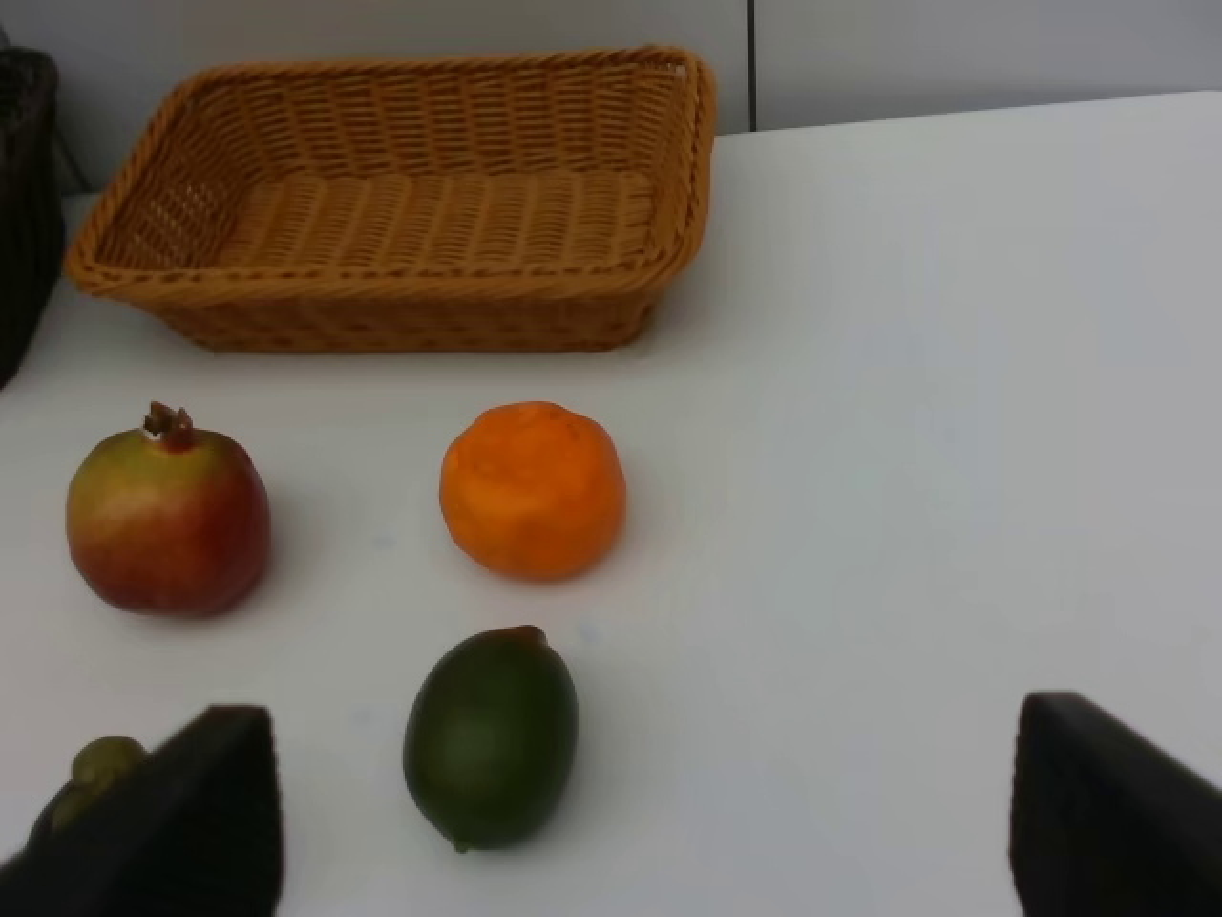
Along the viewing direction, how far away is the mangosteen, in cm? Answer: 36.3
Could a parallel gripper set to 17 cm close around the pomegranate? Yes or no? Answer: Yes
Along whichever side is longest, how long is the light tan basket, in cm? Answer: 30.3
Report the depth value at the pomegranate. Use cm. Answer: 42.4
what depth is the light tan basket at
Use cm. Answer: 53.2
